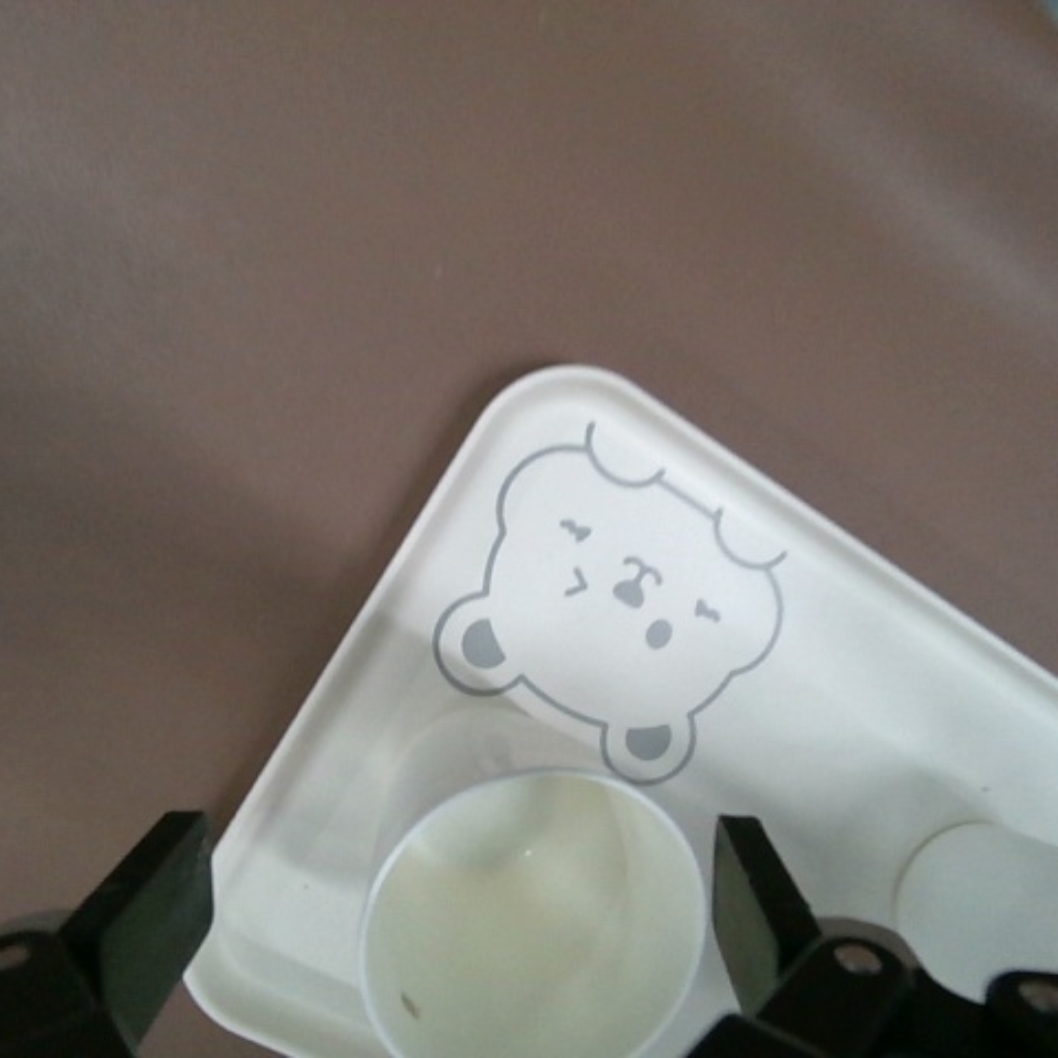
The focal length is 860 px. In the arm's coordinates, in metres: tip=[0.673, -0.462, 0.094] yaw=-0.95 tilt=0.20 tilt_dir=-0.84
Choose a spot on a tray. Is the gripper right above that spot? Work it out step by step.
Tray: pixel (605, 574)
Where the gripper would land: (435, 778)
Gap right in the image ≈ 0.058 m
Gap up in the image ≈ 0.043 m
Image right, in the arm's axes = (cos(yaw), sin(yaw)) = (cos(-0.95), sin(-0.95)) = (0.582, -0.813)
Image up, in the arm's axes = (-sin(yaw), cos(yaw)) = (0.813, 0.582)
Move = gap right × image right + gap up × image up = 0.058 × (0.582, -0.813) + 0.043 × (0.813, 0.582) = (0.069, -0.022) m
Goal = tip + move = (0.673, -0.462) + (0.069, -0.022) = (0.742, -0.484) m
Distance to move = √(0.069² + (-0.022)²) = 0.072 m
Lined up (within 0.02 m)? 0.072 ≥ 0.02, so no
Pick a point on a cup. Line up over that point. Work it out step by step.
Cup: pixel (536, 913)
Where the gripper would land: (435, 778)
Gap right in the image ≈ 0.029 m
Gap up in the image ≈ -0.052 m
Image right, in the arm's axes = (cos(yaw), sin(yaw)) = (cos(-0.95), sin(-0.95)) = (0.582, -0.813)
Image up, in the arm's axes = (-sin(yaw), cos(yaw)) = (0.813, 0.582)
Move = gap right × image right + gap up × image up = 0.029 × (0.582, -0.813) + (-0.052) × (0.813, 0.582) = (-0.025, -0.054) m
Goal = tip + move = (0.673, -0.462) + (-0.025, -0.054) = (0.648, -0.516) m
Distance to move = √((-0.025)² + (-0.054)²) = 0.060 m
Lined up before the move (within 0.02 m)? 0.060 ≥ 0.02, so no
